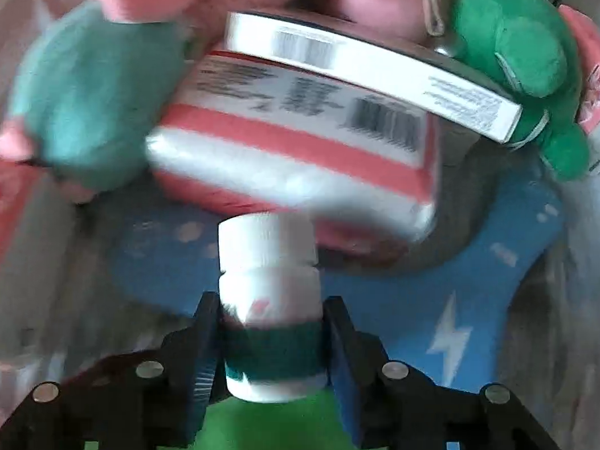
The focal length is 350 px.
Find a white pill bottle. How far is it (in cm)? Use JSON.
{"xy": [274, 352], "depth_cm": 9.6}
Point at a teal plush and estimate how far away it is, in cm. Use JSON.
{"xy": [94, 82], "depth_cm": 11.9}
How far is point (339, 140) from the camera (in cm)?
12.9
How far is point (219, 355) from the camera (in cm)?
10.2
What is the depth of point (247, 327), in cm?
9.9
